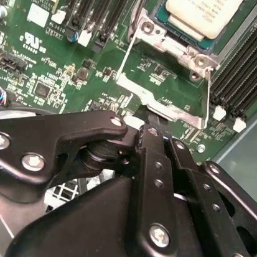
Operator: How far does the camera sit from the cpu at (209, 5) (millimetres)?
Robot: 163 millimetres
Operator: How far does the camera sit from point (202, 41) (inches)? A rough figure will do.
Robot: 7 inches
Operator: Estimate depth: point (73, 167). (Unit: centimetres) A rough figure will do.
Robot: 11 centimetres
